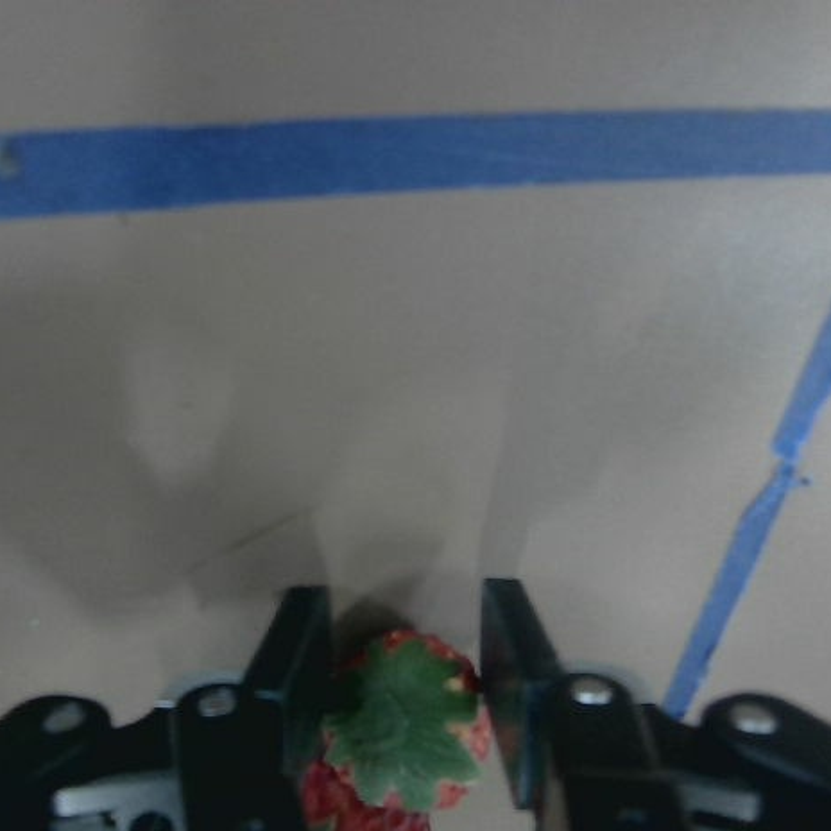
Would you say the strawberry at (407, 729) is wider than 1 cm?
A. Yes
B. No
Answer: A.
